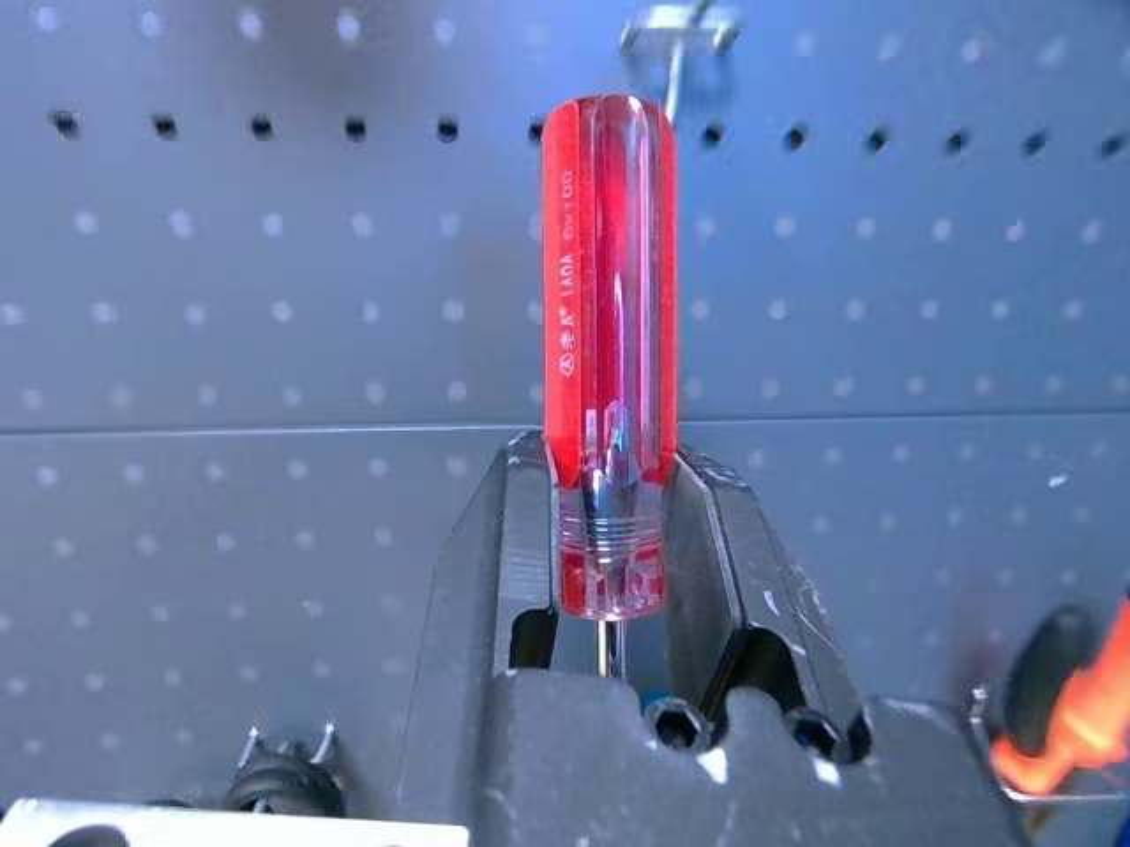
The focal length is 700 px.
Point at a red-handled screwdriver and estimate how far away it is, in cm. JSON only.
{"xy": [608, 355], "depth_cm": 12.3}
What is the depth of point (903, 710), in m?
0.067
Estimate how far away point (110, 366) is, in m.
0.210
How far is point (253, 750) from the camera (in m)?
0.253
